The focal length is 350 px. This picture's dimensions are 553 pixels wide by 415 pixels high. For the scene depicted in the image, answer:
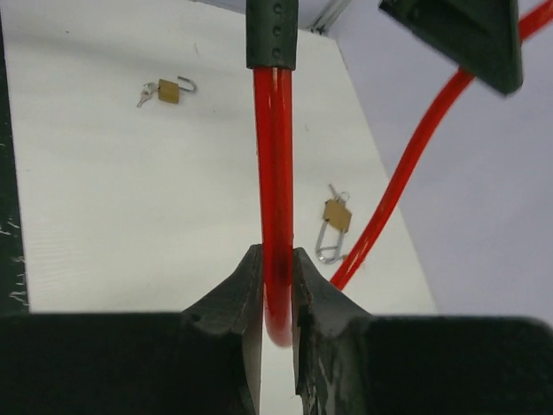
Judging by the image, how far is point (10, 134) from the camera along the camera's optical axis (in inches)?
17.11

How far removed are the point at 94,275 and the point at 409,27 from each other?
0.417 meters

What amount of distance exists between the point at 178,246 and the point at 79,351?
474 mm

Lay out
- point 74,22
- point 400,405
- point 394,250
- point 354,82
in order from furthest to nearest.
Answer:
point 354,82 > point 394,250 > point 74,22 > point 400,405

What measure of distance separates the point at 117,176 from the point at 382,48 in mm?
644

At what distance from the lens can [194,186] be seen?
0.537m

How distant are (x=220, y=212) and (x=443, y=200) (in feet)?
1.502

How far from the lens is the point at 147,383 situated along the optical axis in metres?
0.031

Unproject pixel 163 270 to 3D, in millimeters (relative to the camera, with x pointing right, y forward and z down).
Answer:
(-152, 467, 84)

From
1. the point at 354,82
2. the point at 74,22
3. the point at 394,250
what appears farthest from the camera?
the point at 354,82

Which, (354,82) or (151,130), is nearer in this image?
(151,130)

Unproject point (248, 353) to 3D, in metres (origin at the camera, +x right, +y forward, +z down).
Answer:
(-0.006, 0.073, 0.031)

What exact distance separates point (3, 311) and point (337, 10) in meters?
0.912

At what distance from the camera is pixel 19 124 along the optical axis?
17.32 inches

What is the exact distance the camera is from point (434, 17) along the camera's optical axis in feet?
0.667

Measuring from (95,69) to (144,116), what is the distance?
3.80 inches

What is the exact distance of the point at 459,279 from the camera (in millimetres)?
688

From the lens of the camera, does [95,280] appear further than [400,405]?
Yes

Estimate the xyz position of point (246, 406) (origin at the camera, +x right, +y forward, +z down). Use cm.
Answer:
(-0.7, 7.7, 4.4)

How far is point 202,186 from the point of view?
0.543 meters

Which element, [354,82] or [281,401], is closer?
[281,401]

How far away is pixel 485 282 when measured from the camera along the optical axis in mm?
647

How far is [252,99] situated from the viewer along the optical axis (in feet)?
2.189
